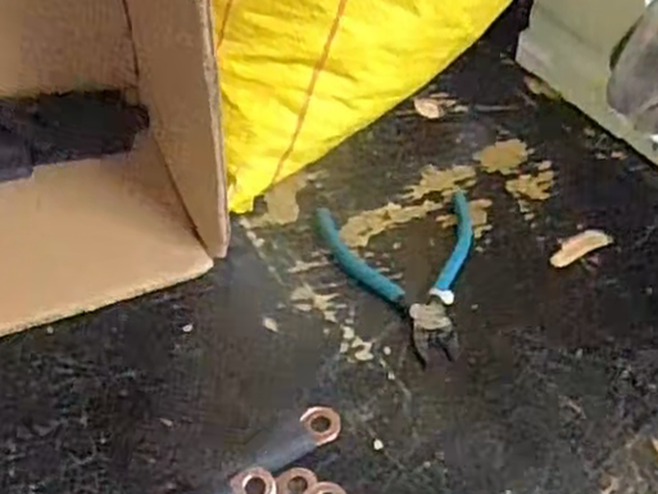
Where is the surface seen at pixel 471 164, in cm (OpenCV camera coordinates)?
(9.3, -5.3, 55.2)

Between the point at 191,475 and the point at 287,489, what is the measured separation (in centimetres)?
4.9

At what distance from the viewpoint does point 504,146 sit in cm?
56.4

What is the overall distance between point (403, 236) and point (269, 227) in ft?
0.27

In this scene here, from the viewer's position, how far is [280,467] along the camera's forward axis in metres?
0.40

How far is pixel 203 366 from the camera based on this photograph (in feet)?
1.46

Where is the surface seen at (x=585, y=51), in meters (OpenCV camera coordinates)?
(0.176, -0.134, 0.588)

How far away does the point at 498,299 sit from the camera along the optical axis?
1.559 feet

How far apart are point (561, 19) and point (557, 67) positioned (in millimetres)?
33

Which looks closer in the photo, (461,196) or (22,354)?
(22,354)

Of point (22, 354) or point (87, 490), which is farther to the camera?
point (22, 354)

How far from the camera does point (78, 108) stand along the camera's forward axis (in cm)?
53.2

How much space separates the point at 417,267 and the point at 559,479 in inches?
5.66

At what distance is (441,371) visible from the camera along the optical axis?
1.460ft

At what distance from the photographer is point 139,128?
21.29 inches

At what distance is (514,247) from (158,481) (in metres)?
0.24

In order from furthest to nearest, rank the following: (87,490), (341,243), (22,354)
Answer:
(341,243)
(22,354)
(87,490)

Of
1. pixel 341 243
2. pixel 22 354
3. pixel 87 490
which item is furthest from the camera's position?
pixel 341 243

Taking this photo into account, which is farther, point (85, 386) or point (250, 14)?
point (250, 14)

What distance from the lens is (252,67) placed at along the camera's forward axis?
494 mm

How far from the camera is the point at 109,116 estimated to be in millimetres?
535

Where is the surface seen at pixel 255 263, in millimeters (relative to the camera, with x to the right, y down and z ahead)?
(-43, 10, 492)

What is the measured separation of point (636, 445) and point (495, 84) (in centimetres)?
28.6
